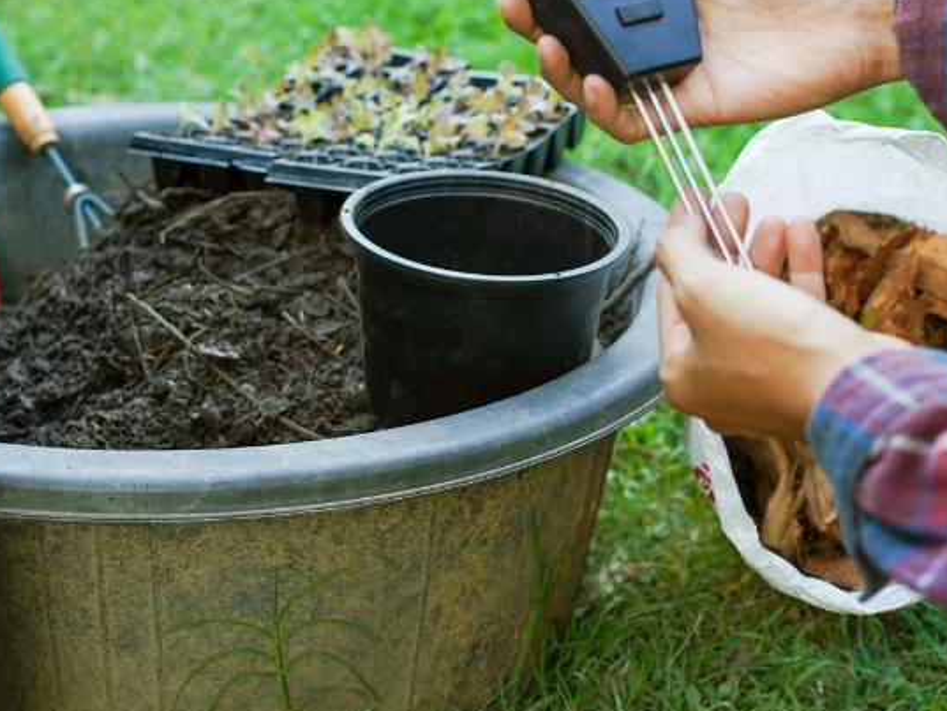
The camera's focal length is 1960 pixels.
Query: Seen from the camera, which is farther off, the black plastic pot at (477, 286) or the seedling tray?
Result: The seedling tray is farther.
Query: I'm curious how wide the black plastic pot at (477, 286) is.
Result: Around 0.6 ft, I'd say.
Query: What's the 3D distance the seedling tray at (339, 161) to the black plastic pot at (477, 286)?
Result: I get 1.0 ft.
